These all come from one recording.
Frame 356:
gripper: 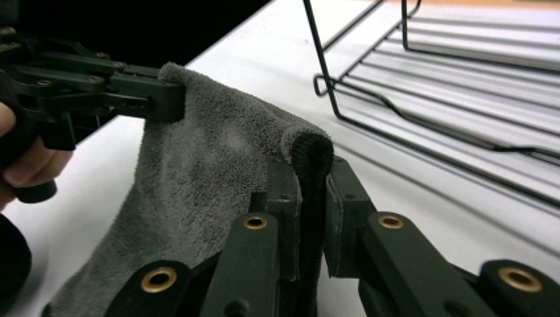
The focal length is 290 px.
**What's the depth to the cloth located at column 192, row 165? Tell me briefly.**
0.170 m or so.

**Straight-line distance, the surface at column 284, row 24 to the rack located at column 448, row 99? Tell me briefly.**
My estimate is 0.266 m.

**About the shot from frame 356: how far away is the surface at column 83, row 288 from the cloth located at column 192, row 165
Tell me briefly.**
Estimated: 0.126 m.

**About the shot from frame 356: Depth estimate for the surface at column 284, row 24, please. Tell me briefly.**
The surface at column 284, row 24 sits about 0.409 m away.

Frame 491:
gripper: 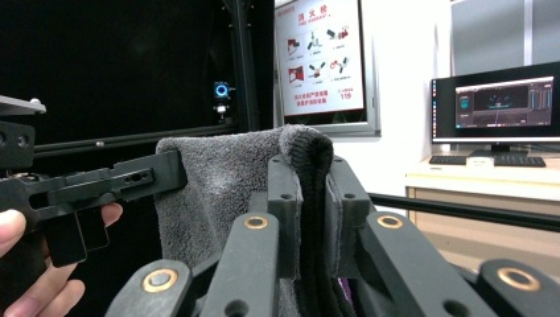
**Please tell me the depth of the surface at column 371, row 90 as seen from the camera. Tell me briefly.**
1.341 m, roughly.

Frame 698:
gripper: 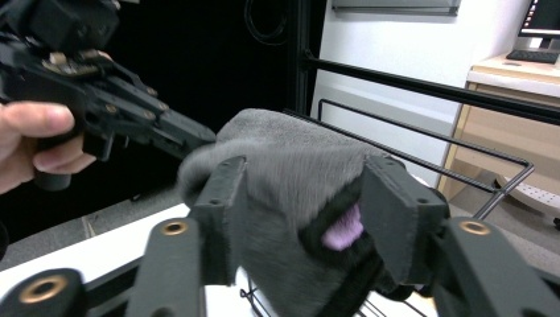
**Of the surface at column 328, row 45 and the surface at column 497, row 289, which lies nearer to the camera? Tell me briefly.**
Closer: the surface at column 497, row 289

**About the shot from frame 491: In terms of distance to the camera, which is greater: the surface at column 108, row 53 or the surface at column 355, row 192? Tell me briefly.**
It would be the surface at column 108, row 53.

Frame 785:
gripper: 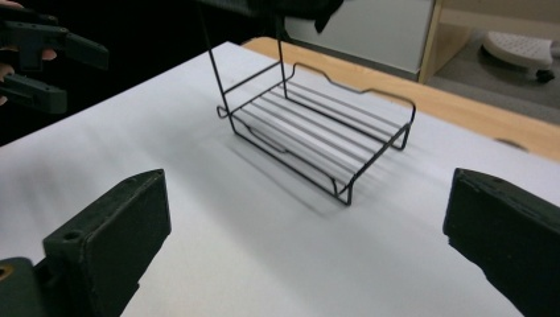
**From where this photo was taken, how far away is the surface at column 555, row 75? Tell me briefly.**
Depth: 1.364 m.

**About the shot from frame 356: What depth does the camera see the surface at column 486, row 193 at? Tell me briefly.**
It's roughly 0.170 m from the lens.

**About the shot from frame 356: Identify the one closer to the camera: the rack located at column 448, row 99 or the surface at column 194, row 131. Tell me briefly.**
The surface at column 194, row 131 sits closer.

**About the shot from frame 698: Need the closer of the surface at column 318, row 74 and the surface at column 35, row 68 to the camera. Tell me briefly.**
The surface at column 35, row 68 is the nearer one.

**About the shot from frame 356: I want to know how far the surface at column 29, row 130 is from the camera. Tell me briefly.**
Roughly 0.180 m from the viewpoint.

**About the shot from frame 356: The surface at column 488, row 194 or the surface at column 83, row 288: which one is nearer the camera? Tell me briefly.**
Going with the surface at column 488, row 194.

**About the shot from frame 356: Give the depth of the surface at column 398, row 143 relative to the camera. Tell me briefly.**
Its depth is about 0.214 m.

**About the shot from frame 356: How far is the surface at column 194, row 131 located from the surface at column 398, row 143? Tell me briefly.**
That's roughly 0.145 m.

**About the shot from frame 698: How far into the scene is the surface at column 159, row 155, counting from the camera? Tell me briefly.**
The depth is 1.486 m.

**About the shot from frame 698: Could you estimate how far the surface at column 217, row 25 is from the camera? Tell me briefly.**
Close to 1.311 m.

